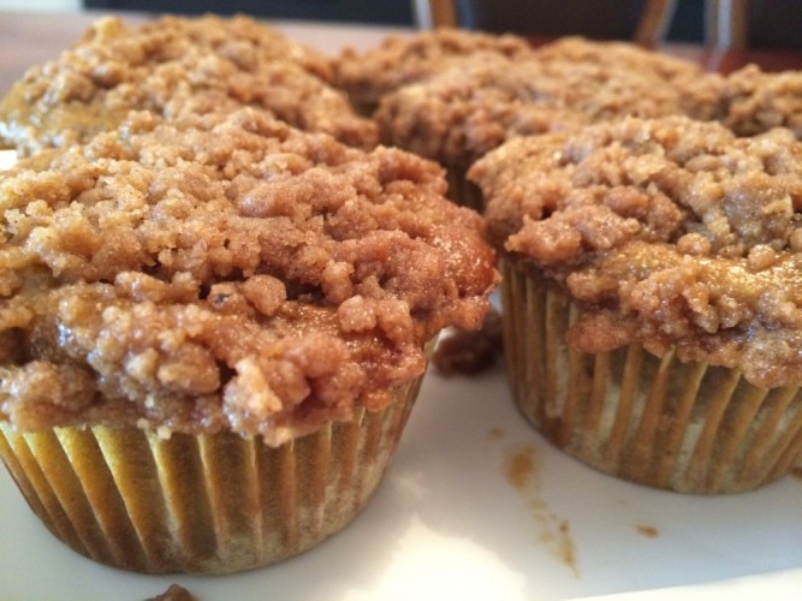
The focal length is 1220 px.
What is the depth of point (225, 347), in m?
0.14
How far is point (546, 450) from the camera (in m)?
0.18
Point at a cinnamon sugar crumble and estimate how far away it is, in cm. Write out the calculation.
Pixel: (470, 347)
Edges: (435, 368), (500, 329)
Apparent size = sqrt((500 - 435)^2 + (368 - 329)^2) = 76 px
True size: about 1.2 cm
Distance = focal length * true size / apparent size = 1220 * 1.2 / 76 = 19.3 cm
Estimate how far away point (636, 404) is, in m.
0.17
